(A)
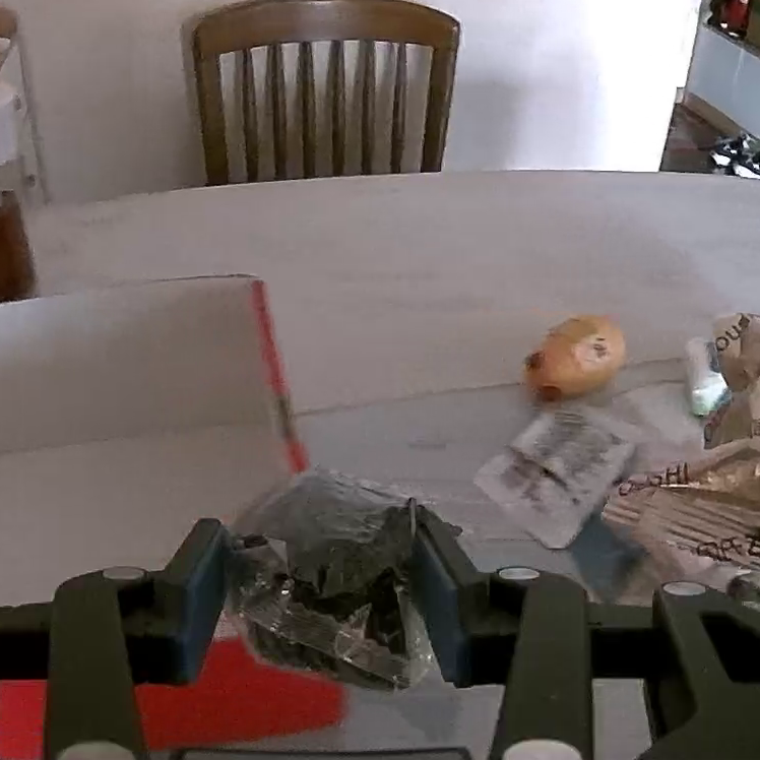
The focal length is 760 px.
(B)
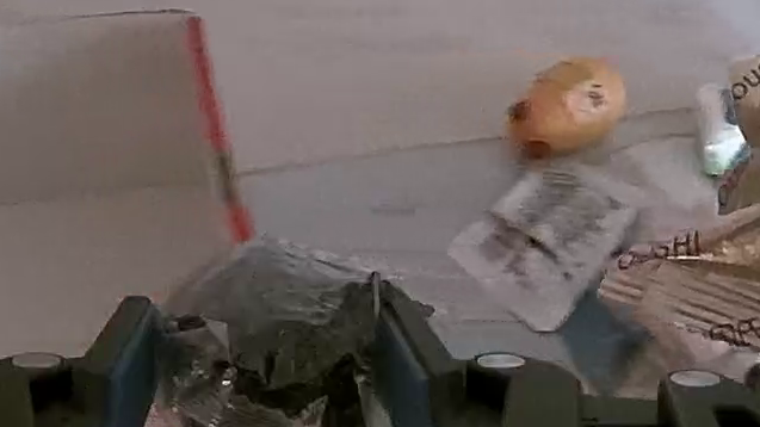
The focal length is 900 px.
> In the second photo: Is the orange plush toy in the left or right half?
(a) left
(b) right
b
